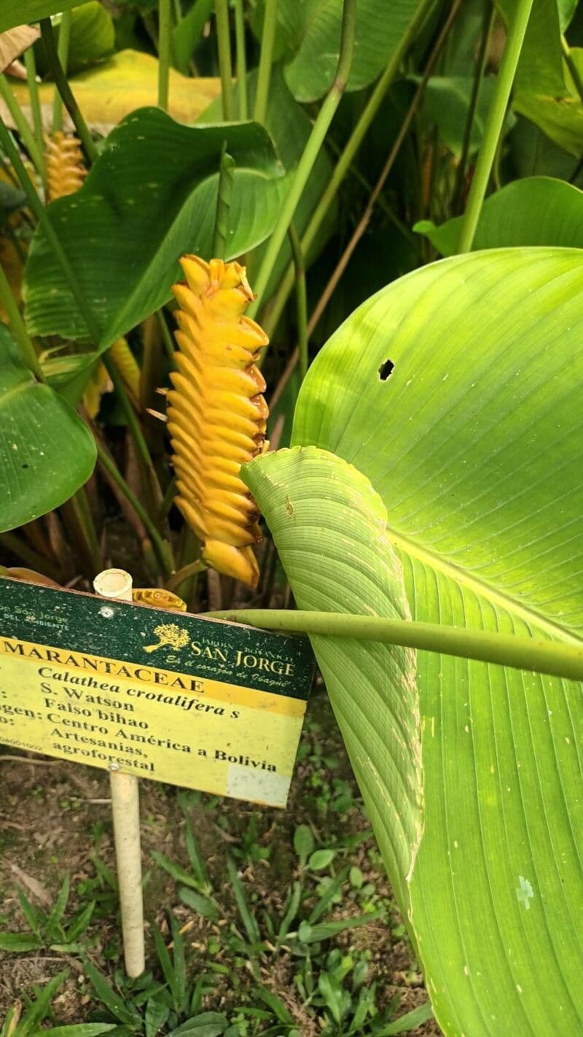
[request] From the camera, how far is the spot at column 559, row 440?
[reply] Approximately 600 millimetres
[request] Order the yellow inflorescence near column 218, row 412 and the spot at column 261, row 168 by distance to the camera: which is closest?
[reply] The yellow inflorescence near column 218, row 412
[request] Less than 1000 millimetres between the lens and the spot at column 531, row 444? True or false?
[reply] True
[request] What depth would a depth sensor at the camera report for the spot at column 408, row 431?
[reply] Approximately 645 millimetres
